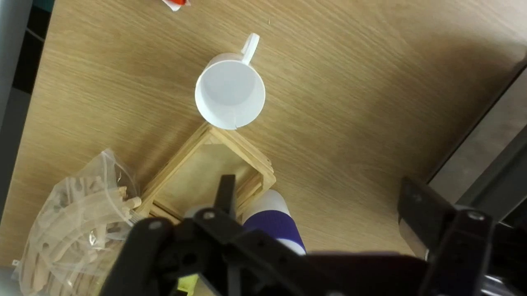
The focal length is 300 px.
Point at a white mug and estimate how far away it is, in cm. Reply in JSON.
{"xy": [230, 94], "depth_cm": 32.0}
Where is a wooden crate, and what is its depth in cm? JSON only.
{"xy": [243, 149], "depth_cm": 37.5}
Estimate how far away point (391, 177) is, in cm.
46.9
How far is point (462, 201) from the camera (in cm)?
36.6
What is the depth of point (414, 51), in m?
0.389
